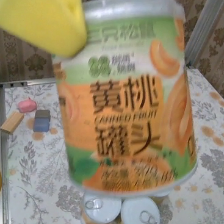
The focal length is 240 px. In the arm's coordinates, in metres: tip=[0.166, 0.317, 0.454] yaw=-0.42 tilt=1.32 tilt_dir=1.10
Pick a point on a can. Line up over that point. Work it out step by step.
Can: pixel (126, 91)
Where the gripper would land: (112, 185)
Gap right in the picture ≈ 0.001 m
Gap up in the picture ≈ 0.025 m
Picture right, in the arm's axes = (cos(yaw), sin(yaw)) = (cos(-0.42), sin(-0.42)) = (0.913, -0.408)
Picture up, in the arm's axes = (-sin(yaw), cos(yaw)) = (0.408, 0.913)
Move = gap right · picture right + gap up · picture up = 0.001 · (0.913, -0.408) + 0.025 · (0.408, 0.913) = (0.011, 0.022) m
Goal = tip + move = (0.166, 0.317) + (0.011, 0.022) = (0.177, 0.339) m
Distance to move = √(0.011² + 0.022²) = 0.025 m
Lined up before the move (within 0.02 m)? 0.025 ≥ 0.02, so no
